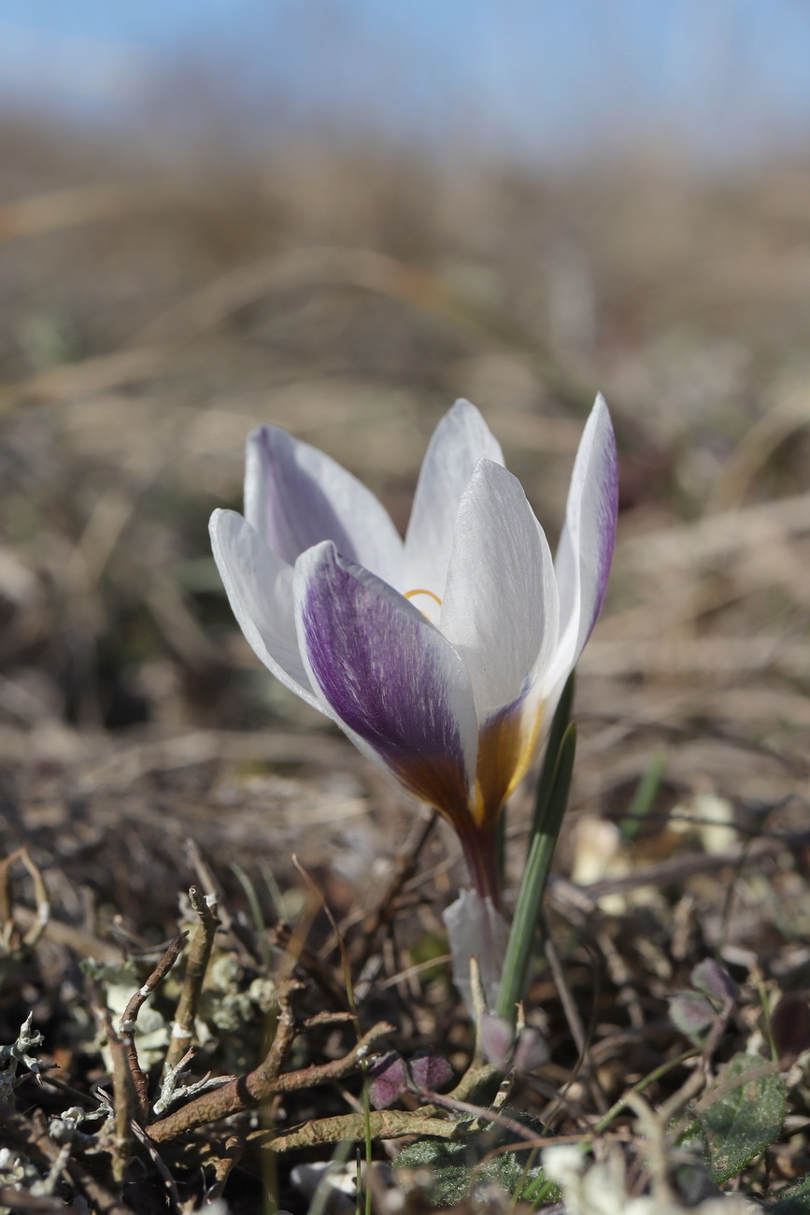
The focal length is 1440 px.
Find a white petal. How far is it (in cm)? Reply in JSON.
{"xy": [588, 537], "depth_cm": 13.8}
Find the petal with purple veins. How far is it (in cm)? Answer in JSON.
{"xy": [387, 677], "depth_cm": 13.5}
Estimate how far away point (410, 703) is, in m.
0.136
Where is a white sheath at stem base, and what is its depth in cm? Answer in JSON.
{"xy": [476, 943], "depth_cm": 15.4}
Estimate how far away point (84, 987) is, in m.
0.170
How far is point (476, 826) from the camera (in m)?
0.150
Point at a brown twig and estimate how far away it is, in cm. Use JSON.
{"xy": [262, 1089], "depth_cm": 14.5}
